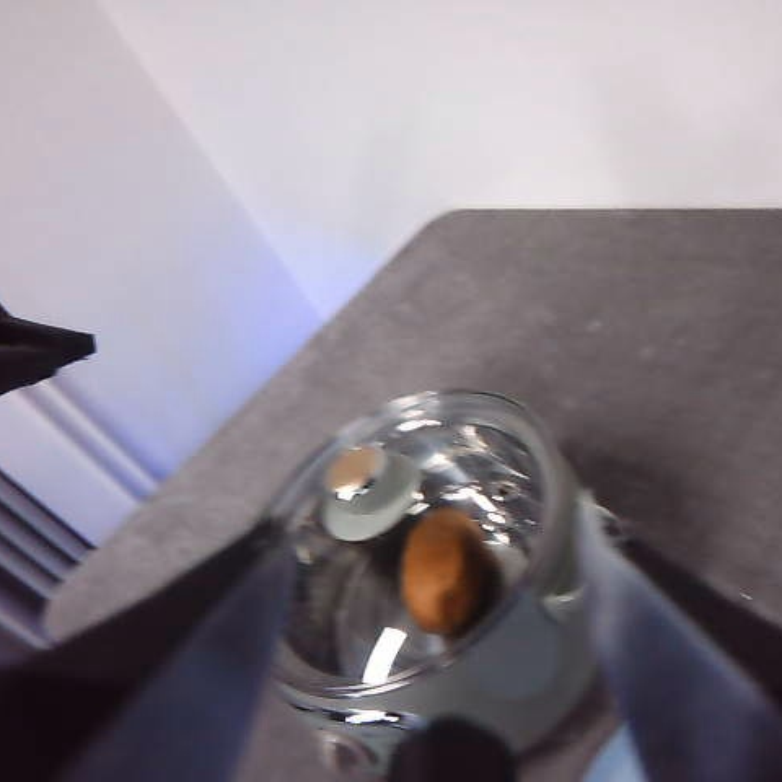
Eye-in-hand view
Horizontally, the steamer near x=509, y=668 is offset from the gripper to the right.
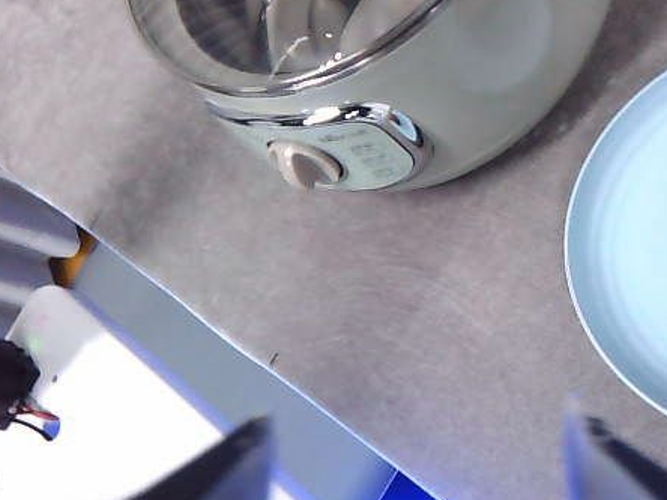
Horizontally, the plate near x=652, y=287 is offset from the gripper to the right.
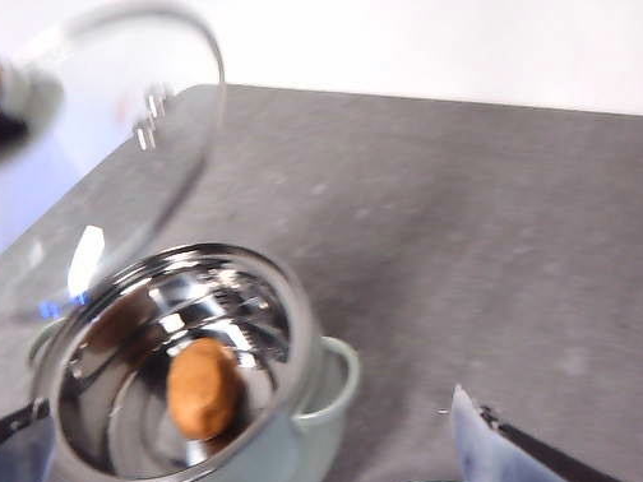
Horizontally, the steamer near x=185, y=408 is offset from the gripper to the left.
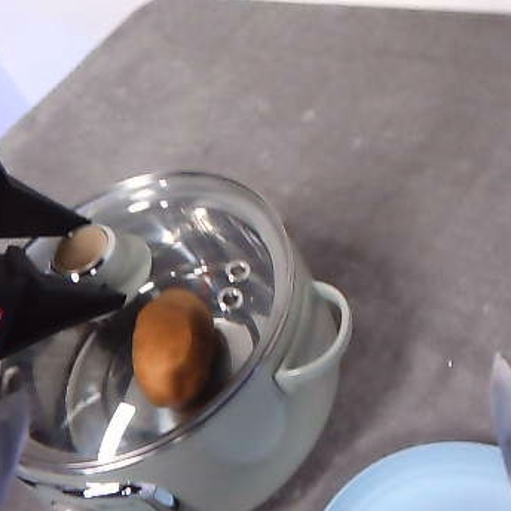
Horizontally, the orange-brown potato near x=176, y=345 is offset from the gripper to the left.
